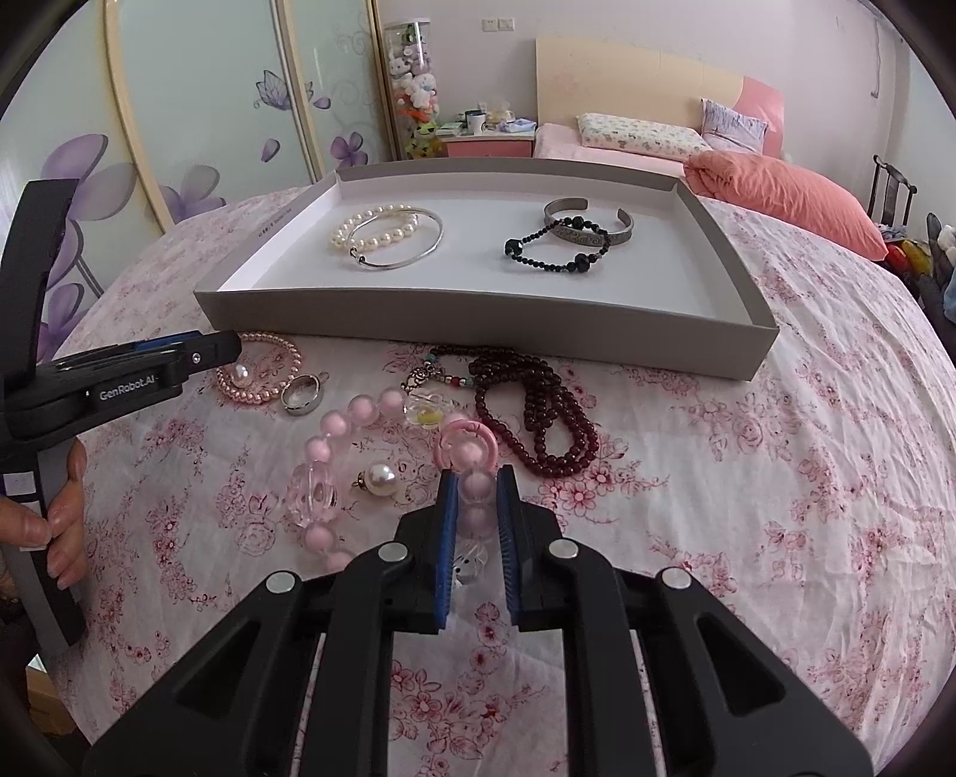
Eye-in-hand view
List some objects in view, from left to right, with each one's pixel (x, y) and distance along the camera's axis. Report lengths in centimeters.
- silver ring: [309, 384]; 16.8 cm
- white pearl bracelet: [339, 238]; 24.6 cm
- pearl pendant: [379, 479]; 12.4 cm
- dark red bead necklace: [547, 400]; 14.9 cm
- silver bangle: [569, 233]; 22.6 cm
- black bead bracelet: [582, 262]; 19.9 cm
- gray shallow box: [678, 295]; 19.0 cm
- white patterned pillow: [678, 143]; 121.8 cm

